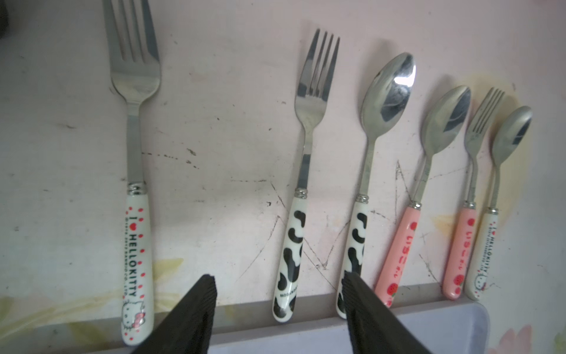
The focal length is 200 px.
Operator: Measure the gap from the fingertips to the cow-patterned spoon at 364,185. Report lengths in cm. Number only.
Robot: 9.8
Operator: How long is a straight line from the fingertips to the pink spoon at 398,254, in cm? Number only.
Robot: 11.7
Operator: how far is the hand from the Hello Kitty spoon at 483,254 at the finger tips
Report lengths in cm. Number only.
Robot: 22.2
Operator: How far left or right of the fingertips is the cow-patterned fork at 301,183, in cm? Number only. Use signs: + is right.
Robot: 1.5
Operator: Find the gripper displacement, left-right and up-down in the camera view, that aligns it with the Hello Kitty fork at 135,183. Report lengths in cm. Number only. Use signs: + is right and up.
Robot: [-7.8, 3.5]
Operator: Which way to the pink fork at 459,251 from the tool tip, left or right?
Robot: right
Operator: In this wrist-cam shot, should you move up or down to point straight at the cow-patterned fork at 301,183?
Robot: up
